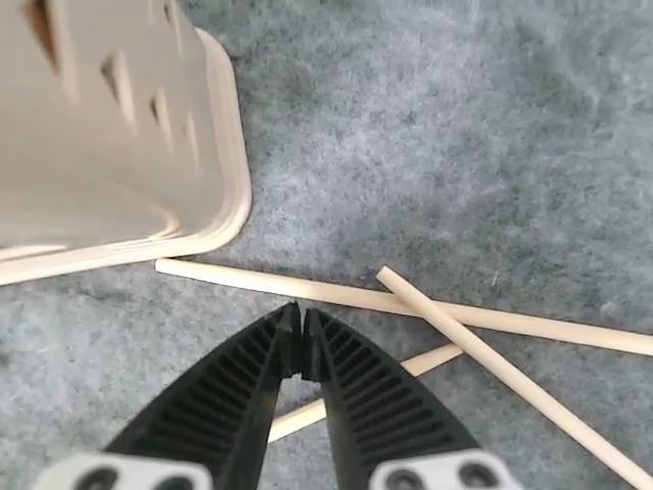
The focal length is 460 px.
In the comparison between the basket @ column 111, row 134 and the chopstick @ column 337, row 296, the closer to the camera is the basket.
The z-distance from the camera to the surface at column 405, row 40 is 0.146m.
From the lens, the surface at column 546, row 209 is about 0.141m away.
